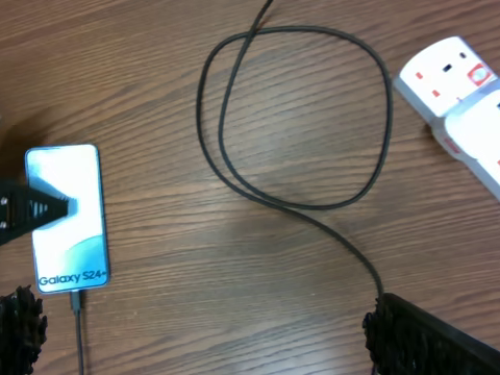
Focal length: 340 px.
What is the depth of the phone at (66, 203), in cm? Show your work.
Actual size ≈ 16.2 cm
Edge pixels: (61, 146), (74, 289)
Size in pixels = √((74 - 61)² + (289 - 146)²) = 144 px
Depth = focal length × actual size / size in pixels = 340 × 16.2 / 144 = 38.2 cm
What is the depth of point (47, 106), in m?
0.39
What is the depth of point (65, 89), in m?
0.39
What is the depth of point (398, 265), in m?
0.34
